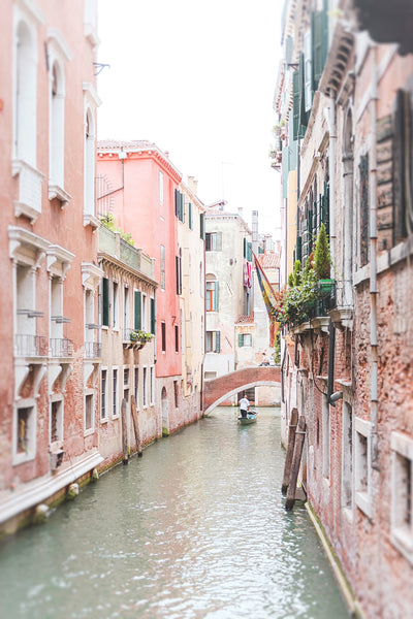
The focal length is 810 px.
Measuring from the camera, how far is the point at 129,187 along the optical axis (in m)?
24.8

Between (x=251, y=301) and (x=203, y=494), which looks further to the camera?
(x=251, y=301)

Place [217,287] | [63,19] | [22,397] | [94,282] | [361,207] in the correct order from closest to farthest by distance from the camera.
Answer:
[361,207], [22,397], [63,19], [94,282], [217,287]

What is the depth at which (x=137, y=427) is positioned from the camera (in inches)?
778

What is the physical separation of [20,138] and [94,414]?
6787mm

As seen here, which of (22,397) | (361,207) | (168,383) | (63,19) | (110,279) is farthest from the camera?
(168,383)

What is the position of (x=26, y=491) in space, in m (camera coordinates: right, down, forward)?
(-2.18, 2.20, 9.80)

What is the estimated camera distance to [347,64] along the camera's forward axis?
813cm

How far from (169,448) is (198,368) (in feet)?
38.2

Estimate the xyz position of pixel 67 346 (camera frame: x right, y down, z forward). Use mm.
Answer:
(-2131, 562, 12438)

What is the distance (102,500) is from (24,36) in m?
7.40

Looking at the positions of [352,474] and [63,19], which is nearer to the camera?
[352,474]

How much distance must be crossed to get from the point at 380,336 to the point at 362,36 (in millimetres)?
2593

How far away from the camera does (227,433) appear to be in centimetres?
2714

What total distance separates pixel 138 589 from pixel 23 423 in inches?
105

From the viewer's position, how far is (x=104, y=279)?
672 inches

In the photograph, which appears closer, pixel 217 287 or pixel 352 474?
pixel 352 474

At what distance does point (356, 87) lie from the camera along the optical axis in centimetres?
776

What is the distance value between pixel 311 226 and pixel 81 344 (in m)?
4.29

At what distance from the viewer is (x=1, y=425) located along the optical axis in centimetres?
885

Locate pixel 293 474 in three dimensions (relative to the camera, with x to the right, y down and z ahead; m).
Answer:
(1.39, 2.63, 12.95)

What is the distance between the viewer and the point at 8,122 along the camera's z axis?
29.3ft

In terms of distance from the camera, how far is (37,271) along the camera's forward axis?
35.0 feet
